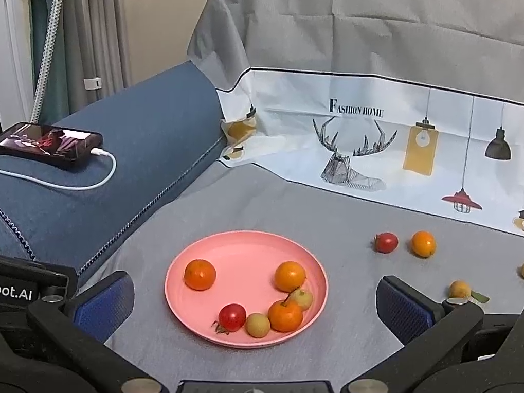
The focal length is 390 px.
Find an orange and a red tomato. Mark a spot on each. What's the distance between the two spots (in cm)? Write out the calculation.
Orange: pixel (200, 274), depth ≈ 46.3 cm
Red tomato: pixel (232, 317), depth ≈ 40.9 cm
Gap across the image ≈ 5.5 cm
Depth gap = 46.3 - 40.9 = 5.4 cm
Total distance = √(gap across the image² + depth gap²) = √(5.5² + 5.4²) = 7.7 cm
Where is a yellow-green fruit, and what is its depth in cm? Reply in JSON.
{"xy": [257, 326], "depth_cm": 40.7}
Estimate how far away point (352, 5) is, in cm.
72.2
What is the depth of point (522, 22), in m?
0.611
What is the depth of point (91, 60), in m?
0.936
